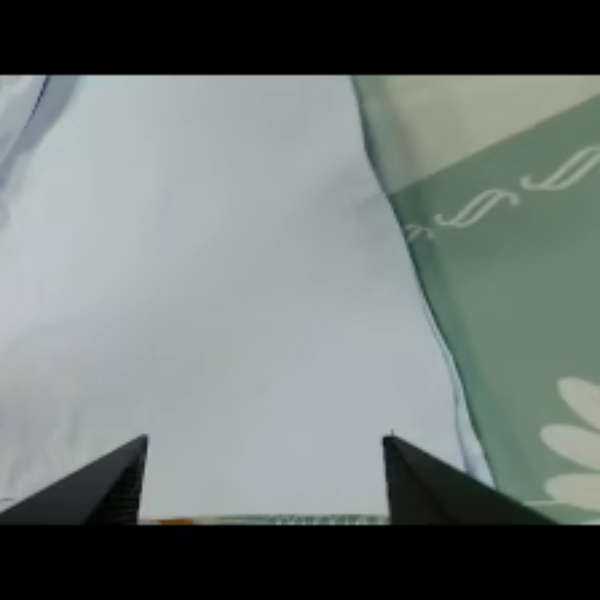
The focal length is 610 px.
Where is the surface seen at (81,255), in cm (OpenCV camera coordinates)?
(-11.9, -5.2, 41.0)

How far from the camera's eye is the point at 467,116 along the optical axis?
224 millimetres

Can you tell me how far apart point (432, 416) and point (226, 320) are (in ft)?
0.407

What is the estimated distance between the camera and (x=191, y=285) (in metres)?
0.346

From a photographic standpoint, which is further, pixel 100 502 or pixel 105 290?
pixel 105 290

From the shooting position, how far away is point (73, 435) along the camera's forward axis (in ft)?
1.566

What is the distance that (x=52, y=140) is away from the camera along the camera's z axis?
396mm

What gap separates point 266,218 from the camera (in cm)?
29.9

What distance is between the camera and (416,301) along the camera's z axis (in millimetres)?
256

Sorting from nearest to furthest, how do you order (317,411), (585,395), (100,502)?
(100,502)
(585,395)
(317,411)

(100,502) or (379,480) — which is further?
(379,480)

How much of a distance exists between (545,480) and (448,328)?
0.069m

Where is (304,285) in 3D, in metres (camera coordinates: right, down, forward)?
(0.021, -0.023, 0.293)

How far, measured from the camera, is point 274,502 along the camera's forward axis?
1.132ft

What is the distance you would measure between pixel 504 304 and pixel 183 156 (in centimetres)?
18.2

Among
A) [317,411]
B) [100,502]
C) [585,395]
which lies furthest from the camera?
[317,411]

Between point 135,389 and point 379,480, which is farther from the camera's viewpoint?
point 135,389

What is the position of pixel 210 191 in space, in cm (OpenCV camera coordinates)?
(-2.6, -7.4, 31.8)

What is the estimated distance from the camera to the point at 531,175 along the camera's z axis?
21.5 centimetres

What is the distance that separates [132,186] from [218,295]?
0.086 meters

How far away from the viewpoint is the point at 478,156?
0.739ft

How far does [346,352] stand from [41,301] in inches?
10.50

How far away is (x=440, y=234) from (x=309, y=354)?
0.091 m
